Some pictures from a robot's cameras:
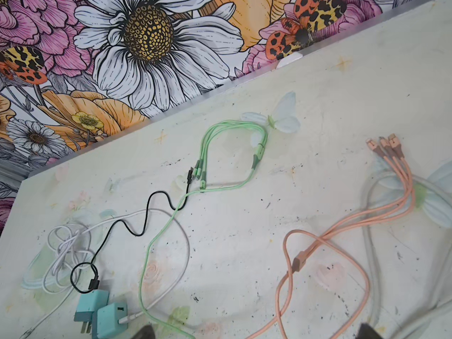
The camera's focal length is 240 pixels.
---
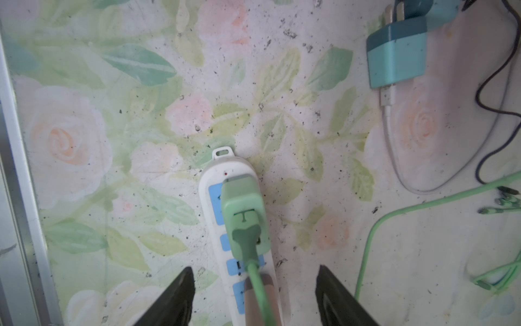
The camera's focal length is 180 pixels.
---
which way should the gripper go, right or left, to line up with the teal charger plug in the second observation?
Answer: right
